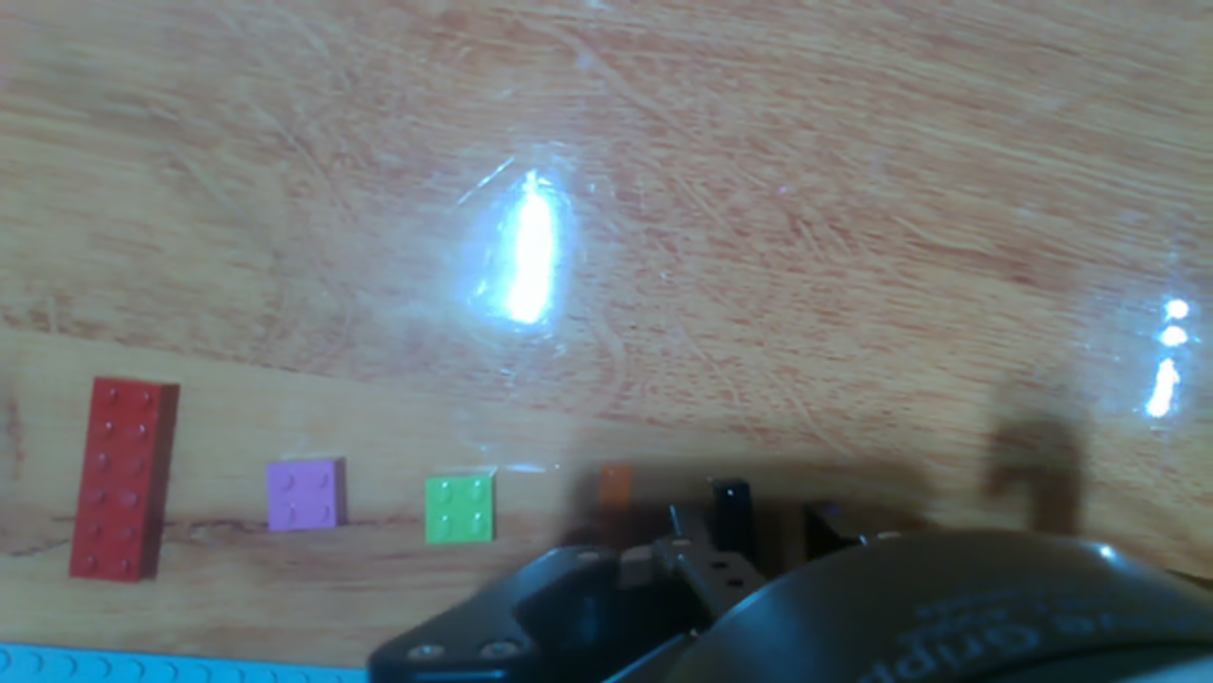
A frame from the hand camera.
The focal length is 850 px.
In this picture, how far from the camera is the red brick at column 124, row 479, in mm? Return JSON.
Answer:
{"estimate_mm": 207}
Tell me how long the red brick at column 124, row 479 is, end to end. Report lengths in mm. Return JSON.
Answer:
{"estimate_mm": 48}
